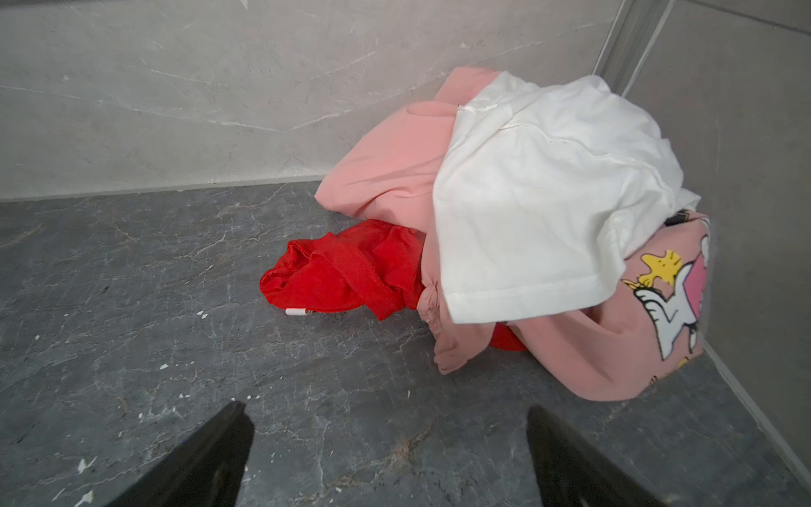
### What lateral direction should the gripper take to retreat from the cloth seen at <342, 271>? Format: JSON
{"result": "right"}

### The white garment seen at <559, 183> needs to end up where the cloth seen at <342, 271> is; how far left/right, up/down and forward/back should it go by the camera's axes? Report lengths in metres. Use signs: + is left and down and forward. Format: JSON
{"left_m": 0.177, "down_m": 0.067, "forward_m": 0.044}

### To reach the white garment seen at <559, 183>, does the pink garment seen at <378, 183> need to go left or right, judging by the image? Format: JSON
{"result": "right"}

### In the wrist camera image, which vertical direction is the pink garment seen at <378, 183> from the cloth seen at <342, 271>? Reply with down or up. Format: JSON
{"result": "up"}

